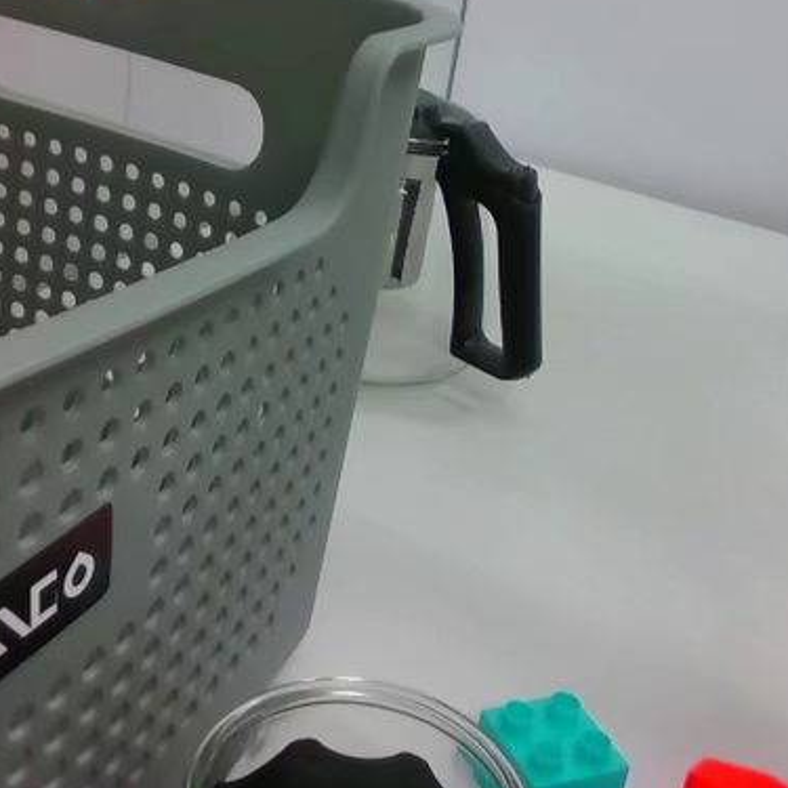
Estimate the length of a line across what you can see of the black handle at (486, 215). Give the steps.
Real size ≈ 11.5 cm
Edge pixels: (471, 115), (512, 379)
Size in the image = √((512 − 471)² + (379 − 115)²) = 267 px
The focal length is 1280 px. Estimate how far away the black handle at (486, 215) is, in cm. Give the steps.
Depth = focal length × real size / size in the image = 1280 × 11.5 / 267 = 55.1 cm
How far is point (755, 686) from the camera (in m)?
0.42
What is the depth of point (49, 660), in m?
0.24
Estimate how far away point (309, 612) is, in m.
0.38
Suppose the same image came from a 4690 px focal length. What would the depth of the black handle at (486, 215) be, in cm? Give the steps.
Depth = focal length × real size / size in the image = 4690 × 11.5 / 267 = 202.0 cm
